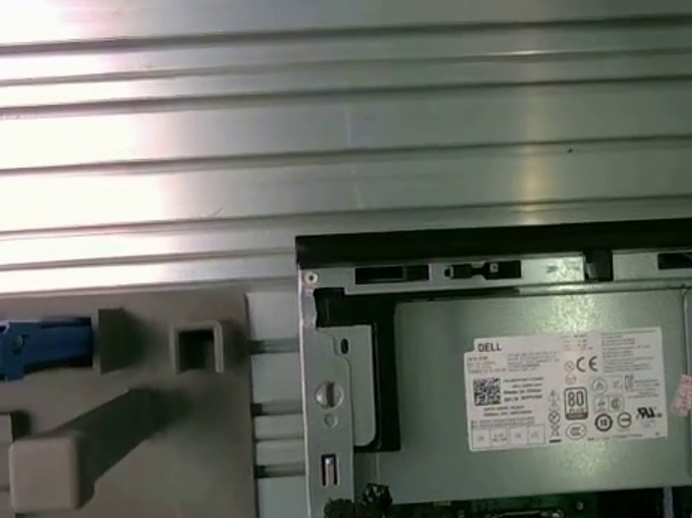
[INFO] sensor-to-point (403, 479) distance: 21.8 centimetres
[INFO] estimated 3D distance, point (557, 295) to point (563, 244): 2.1 centimetres
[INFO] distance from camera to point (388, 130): 38.9 centimetres
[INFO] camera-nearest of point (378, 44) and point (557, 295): point (557, 295)
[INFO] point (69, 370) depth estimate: 35.5 centimetres
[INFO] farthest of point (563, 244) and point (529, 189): point (529, 189)
